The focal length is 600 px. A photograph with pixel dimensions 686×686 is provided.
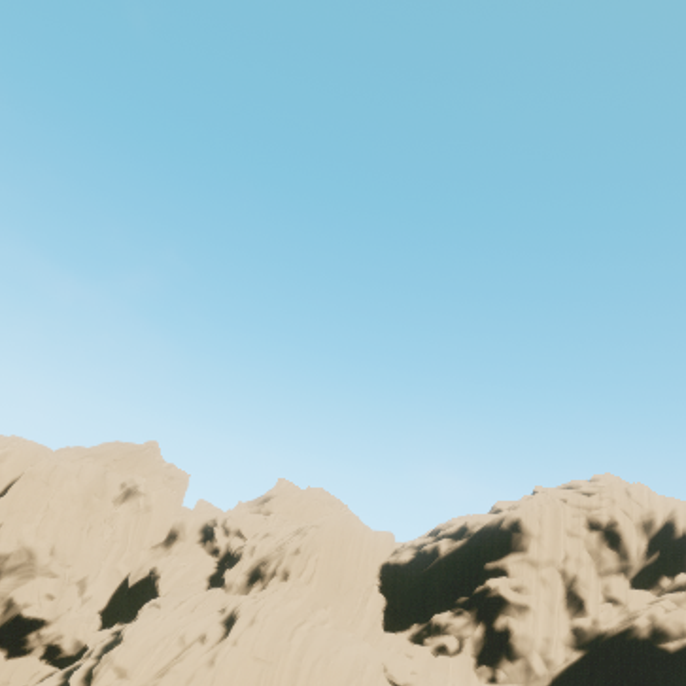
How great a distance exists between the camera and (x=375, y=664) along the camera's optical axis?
42.0 metres

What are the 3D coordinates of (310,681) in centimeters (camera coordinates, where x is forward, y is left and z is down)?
(3803, 214, 2211)

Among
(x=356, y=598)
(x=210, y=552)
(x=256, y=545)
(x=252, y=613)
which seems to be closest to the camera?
(x=252, y=613)

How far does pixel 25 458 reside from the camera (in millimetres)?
51500

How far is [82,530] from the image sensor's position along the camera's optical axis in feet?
178

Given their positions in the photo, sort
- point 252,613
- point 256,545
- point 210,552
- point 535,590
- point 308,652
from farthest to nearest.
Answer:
point 210,552
point 256,545
point 535,590
point 252,613
point 308,652

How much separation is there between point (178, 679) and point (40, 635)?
21.7m

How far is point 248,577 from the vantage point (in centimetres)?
5203

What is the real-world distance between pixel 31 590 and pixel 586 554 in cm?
4705

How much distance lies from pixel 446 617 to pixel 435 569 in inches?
214

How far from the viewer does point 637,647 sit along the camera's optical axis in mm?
45589

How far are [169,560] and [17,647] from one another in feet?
48.0

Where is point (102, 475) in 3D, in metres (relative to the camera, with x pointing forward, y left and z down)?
(56.90, 23.24, 13.23)

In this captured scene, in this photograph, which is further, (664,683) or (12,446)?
(12,446)

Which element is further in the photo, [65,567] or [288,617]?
[65,567]

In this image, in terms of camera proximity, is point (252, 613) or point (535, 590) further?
point (535, 590)

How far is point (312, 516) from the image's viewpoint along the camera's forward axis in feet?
230

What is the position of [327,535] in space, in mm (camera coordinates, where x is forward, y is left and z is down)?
(53455, 1461, 17713)

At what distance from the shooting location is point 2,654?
5065 cm

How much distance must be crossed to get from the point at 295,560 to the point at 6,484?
25586 millimetres

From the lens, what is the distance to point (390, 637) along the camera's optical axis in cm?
4802

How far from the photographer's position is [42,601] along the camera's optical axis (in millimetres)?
51342

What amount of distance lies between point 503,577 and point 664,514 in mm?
14832
